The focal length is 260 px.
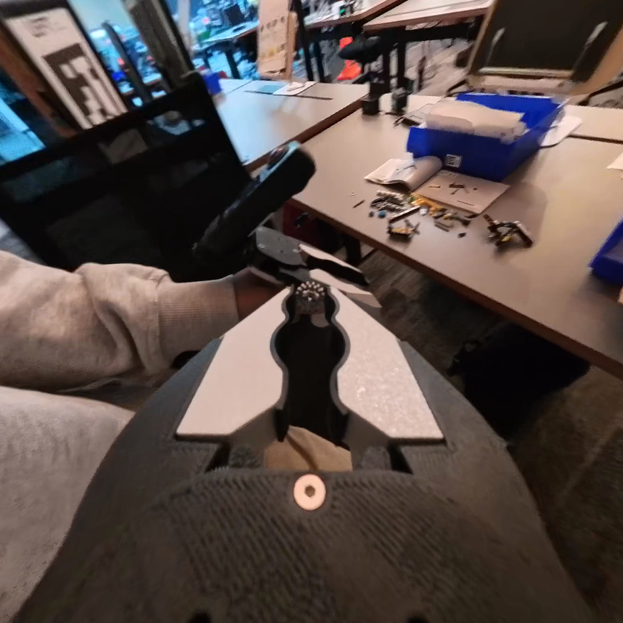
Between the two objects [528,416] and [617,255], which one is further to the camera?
[528,416]

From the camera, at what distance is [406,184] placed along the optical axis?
70.6 centimetres

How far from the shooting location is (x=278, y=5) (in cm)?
124.7

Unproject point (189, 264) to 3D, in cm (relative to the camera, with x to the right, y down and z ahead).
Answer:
(-27.7, -10.6, 59.5)

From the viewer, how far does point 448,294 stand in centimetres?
131.2

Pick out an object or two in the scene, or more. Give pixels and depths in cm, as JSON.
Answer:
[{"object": "beige sleeve", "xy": [101, 313], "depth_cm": 27.5}, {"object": "small dark toothed gear", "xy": [307, 297], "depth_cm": 14.7}, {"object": "open instruction booklet", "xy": [448, 189], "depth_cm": 68.3}, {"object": "blue bin", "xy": [482, 135], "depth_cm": 61.3}]

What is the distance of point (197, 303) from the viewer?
0.973 ft

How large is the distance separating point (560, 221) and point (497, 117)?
10.30 inches

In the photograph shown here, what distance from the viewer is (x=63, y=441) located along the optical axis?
19.0 centimetres

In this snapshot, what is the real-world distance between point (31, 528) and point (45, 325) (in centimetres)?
17.4

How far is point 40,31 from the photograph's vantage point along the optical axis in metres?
0.47

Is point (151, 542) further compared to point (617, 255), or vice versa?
point (617, 255)

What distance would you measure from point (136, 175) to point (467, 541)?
2.074ft

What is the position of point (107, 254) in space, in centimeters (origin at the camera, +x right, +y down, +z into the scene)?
(-43.1, -12.0, 55.2)

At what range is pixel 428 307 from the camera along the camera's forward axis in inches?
51.05

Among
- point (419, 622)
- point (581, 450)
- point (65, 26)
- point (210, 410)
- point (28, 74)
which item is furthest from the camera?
point (28, 74)

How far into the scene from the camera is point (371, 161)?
86.8cm

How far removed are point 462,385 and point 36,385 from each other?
1.21 metres
